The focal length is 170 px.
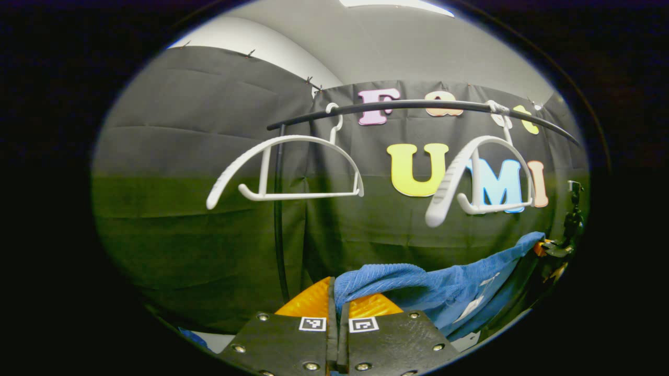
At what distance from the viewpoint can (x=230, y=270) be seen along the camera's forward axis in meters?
0.652

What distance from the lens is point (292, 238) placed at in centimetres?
95.1

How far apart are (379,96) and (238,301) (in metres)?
1.671

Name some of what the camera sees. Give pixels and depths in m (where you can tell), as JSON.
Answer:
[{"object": "black rail", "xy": [418, 104], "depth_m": 0.221}, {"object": "blue ribbed garment", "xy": [418, 285]}, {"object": "fabric", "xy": [473, 308]}]

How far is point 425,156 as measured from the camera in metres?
0.755

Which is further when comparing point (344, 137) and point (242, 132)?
point (344, 137)

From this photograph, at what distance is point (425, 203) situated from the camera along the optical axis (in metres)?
0.717

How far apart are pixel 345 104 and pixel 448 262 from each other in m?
1.248

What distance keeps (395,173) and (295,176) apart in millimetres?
575

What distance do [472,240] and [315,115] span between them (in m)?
0.848

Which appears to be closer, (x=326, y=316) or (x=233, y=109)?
(x=326, y=316)

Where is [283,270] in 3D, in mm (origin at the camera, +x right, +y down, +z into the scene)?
(-140, 249, 394)

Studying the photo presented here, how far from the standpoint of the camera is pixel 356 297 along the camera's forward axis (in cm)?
9.4

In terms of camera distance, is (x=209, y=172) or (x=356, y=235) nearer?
(x=209, y=172)

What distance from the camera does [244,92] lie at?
69.7 centimetres

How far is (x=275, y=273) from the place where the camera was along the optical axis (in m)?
0.854

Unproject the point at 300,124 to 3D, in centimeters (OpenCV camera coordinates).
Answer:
(-22.3, -50.6, 102.1)

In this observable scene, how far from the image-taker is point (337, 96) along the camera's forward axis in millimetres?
1052
